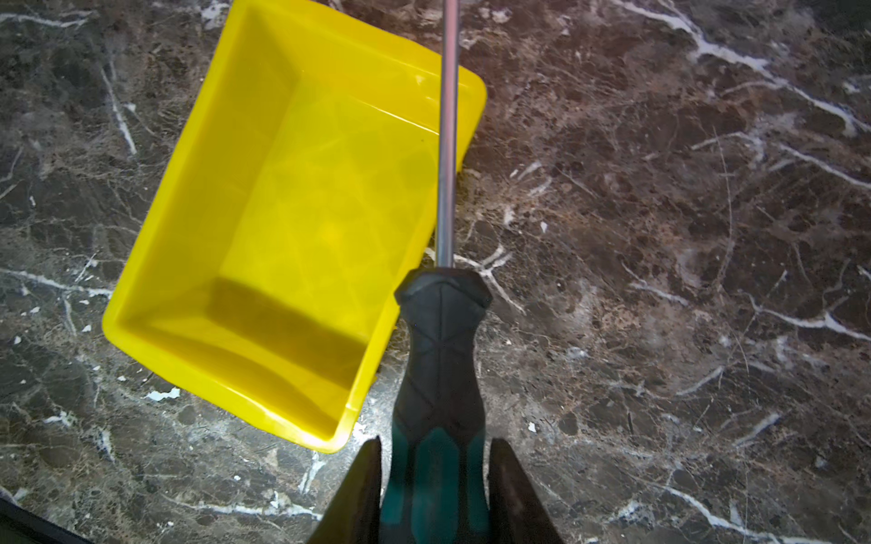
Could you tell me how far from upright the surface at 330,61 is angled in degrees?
approx. 0°

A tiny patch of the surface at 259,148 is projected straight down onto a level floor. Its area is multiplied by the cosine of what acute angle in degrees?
approx. 90°

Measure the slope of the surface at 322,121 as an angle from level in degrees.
approx. 1°

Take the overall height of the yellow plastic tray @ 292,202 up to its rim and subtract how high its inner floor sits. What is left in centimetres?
approx. 7.1 cm

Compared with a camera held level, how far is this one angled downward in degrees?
approx. 86°

